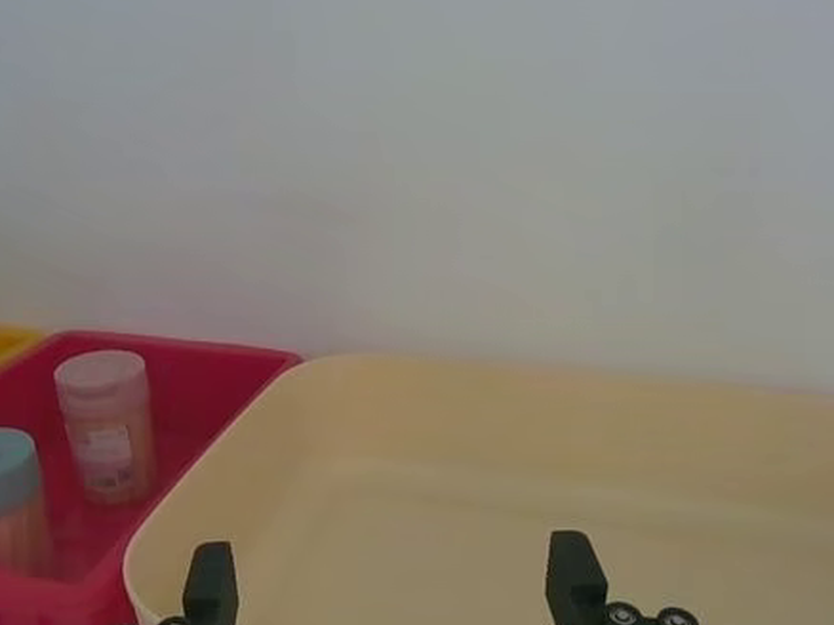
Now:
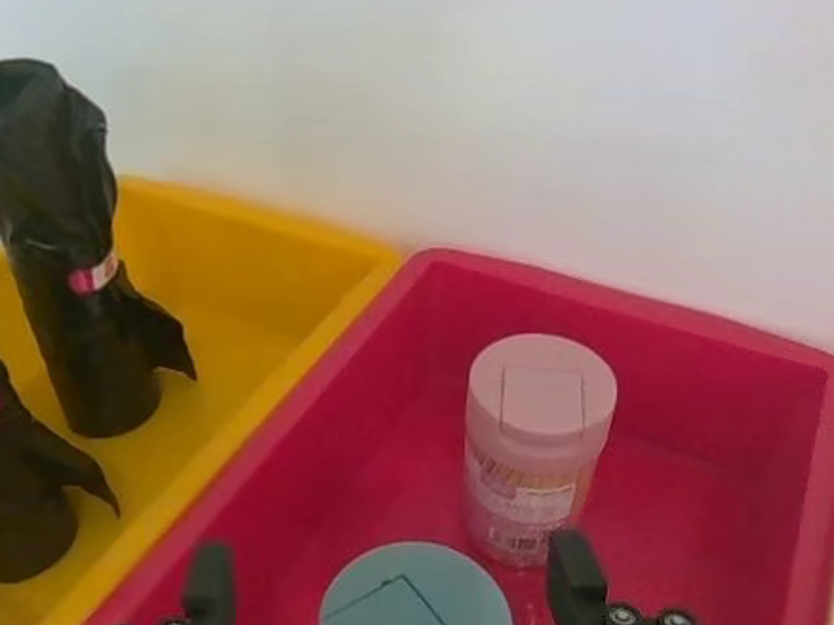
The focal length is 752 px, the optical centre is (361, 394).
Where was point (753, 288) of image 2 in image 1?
[252, 326]
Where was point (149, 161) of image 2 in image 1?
out of view
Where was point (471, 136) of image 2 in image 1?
[80, 256]
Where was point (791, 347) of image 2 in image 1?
[273, 354]
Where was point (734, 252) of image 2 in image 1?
[236, 305]
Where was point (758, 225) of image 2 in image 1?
[242, 287]
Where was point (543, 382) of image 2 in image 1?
[100, 367]
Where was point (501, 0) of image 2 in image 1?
[79, 176]
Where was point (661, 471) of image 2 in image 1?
hidden
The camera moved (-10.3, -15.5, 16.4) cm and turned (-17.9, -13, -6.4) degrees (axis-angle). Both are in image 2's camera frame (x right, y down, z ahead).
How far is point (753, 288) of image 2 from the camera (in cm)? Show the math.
Same point in image 1: (252, 326)
Lens distortion: small
With the camera's turn undone = (252, 326) rotated by (17.9, 13, 6.4) degrees = (446, 71)
Parallax in x = 446 - 753 = -307 px
Pixels from centre = 446 - 361 = 85 px
Depth = (focal length * move right - pixels from centre * move ahead) / parallax = (752 * (-10.3) - 85 * 16.4) / (-307) = (-7745.6 - 1394) / (-307) = -9139.6 / (-307) = 29.8 cm
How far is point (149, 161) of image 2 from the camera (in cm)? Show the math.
Same point in image 1: out of view, so can't triangulate
Depth by eye ~ 41.5 cm
